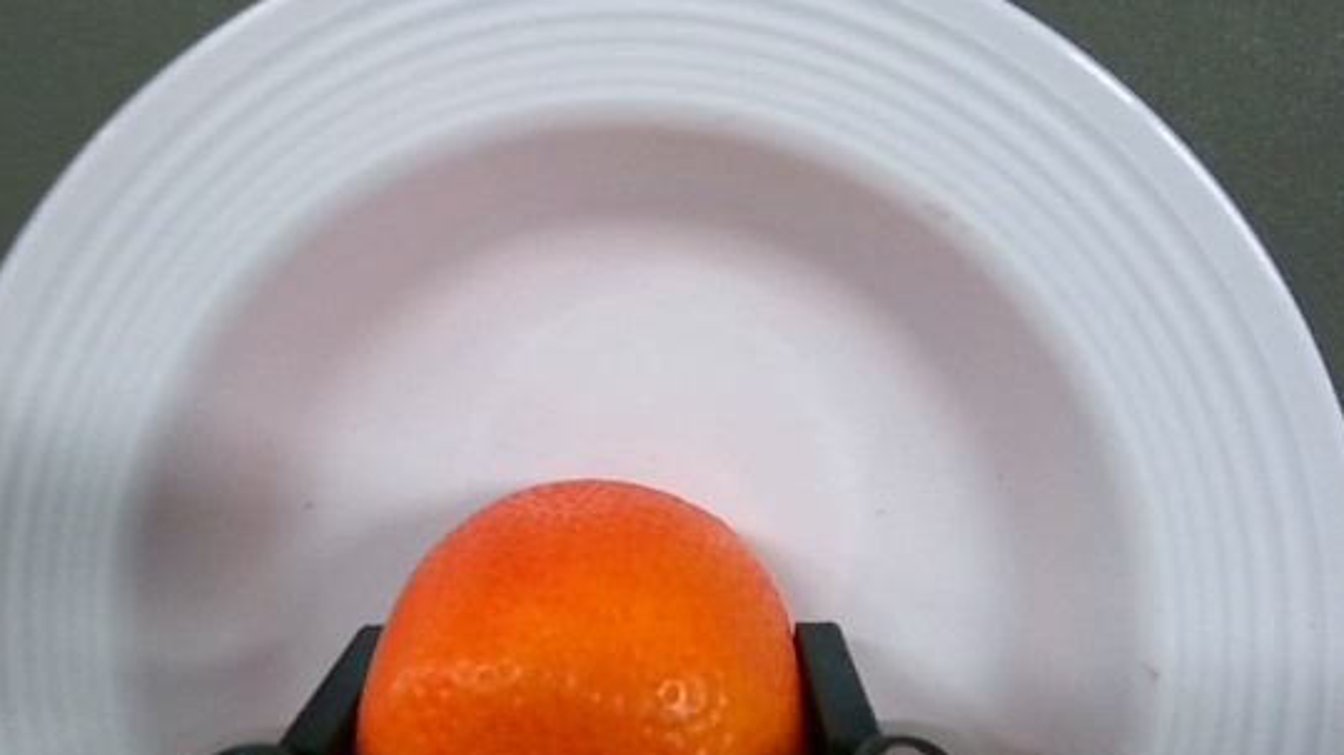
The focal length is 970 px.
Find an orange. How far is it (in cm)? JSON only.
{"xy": [582, 733], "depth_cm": 11.6}
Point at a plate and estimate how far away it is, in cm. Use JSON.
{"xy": [709, 203], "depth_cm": 16.1}
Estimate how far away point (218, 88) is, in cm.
14.8
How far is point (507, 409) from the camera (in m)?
0.17
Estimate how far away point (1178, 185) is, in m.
0.14
